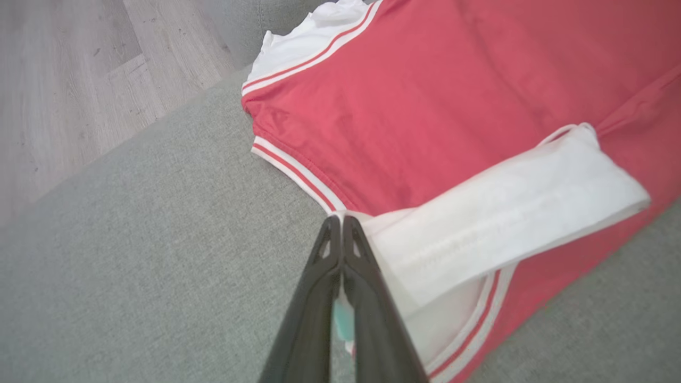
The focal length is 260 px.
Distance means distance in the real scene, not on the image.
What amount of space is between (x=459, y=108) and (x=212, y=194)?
187 millimetres

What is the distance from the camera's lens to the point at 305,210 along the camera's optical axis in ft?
0.57

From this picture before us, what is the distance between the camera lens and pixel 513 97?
6.94 inches

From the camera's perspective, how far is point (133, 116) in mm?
733

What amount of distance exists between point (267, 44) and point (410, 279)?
0.950 feet

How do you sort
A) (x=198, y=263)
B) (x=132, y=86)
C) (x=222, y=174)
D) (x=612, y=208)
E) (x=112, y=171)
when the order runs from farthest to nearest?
1. (x=132, y=86)
2. (x=112, y=171)
3. (x=222, y=174)
4. (x=198, y=263)
5. (x=612, y=208)

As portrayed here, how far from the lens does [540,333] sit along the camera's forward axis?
0.14m

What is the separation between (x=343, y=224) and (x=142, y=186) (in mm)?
198

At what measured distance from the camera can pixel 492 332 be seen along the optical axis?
5.26 inches

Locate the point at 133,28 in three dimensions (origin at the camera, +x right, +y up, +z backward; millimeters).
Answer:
(-717, 607, -863)

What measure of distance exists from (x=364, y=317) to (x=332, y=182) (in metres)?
0.11

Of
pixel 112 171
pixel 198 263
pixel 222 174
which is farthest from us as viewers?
pixel 112 171

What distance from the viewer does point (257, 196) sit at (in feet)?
0.60

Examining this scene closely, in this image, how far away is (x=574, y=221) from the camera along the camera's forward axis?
0.325 feet

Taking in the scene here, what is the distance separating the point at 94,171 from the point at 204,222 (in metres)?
0.15

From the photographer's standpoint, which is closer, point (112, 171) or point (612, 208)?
point (612, 208)

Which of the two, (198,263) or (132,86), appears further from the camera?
(132,86)

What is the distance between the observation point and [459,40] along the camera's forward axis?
0.19 m

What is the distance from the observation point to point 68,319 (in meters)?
0.18

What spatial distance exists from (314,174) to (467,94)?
0.12 meters

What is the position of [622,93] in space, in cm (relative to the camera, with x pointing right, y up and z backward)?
(19.3, 7.5, -16.5)

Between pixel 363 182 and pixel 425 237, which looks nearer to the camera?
pixel 425 237

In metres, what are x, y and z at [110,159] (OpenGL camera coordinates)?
(-0.217, 0.041, -0.239)
